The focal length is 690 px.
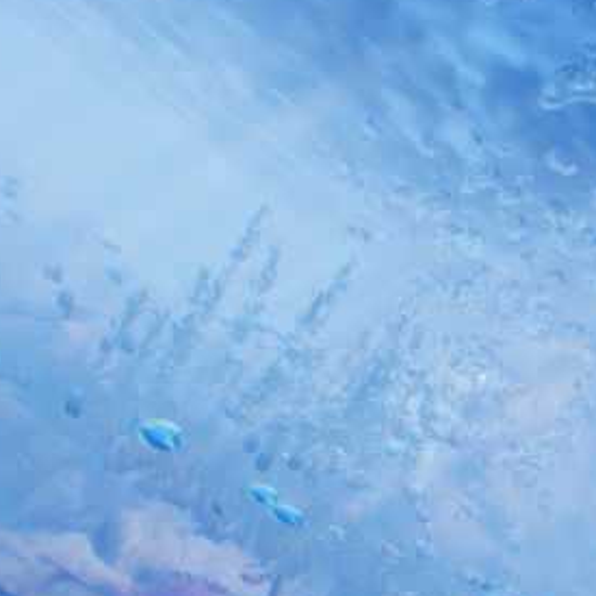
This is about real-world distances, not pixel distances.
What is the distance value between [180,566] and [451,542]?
12.5 metres

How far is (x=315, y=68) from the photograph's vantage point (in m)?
23.2

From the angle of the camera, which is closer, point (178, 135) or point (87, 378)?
point (87, 378)

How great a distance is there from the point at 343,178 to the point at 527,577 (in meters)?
21.1

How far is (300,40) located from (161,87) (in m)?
23.5

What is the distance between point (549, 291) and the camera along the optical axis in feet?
99.8

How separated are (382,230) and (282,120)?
1265cm

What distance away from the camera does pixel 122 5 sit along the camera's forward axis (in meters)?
31.3

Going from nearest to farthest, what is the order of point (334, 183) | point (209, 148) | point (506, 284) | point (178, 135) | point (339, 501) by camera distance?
point (339, 501), point (506, 284), point (334, 183), point (209, 148), point (178, 135)

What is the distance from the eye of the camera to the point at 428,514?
23656mm

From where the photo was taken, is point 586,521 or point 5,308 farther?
point 586,521

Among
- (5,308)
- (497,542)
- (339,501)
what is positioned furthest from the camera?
(497,542)

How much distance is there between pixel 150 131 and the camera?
68473 millimetres

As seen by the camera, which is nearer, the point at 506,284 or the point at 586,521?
the point at 586,521

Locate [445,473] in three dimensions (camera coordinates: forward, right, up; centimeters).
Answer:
(2880, 645, -768)

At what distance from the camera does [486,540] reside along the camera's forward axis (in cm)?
2403

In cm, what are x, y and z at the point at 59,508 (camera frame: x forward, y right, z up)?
(1629, -529, -489)

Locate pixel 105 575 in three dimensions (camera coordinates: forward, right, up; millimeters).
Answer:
(12869, -3492, -5176)

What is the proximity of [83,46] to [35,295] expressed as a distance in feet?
78.6

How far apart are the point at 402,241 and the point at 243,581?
29.8m

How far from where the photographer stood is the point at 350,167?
108 feet

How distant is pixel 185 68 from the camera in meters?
34.9

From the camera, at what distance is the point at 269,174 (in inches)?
1949
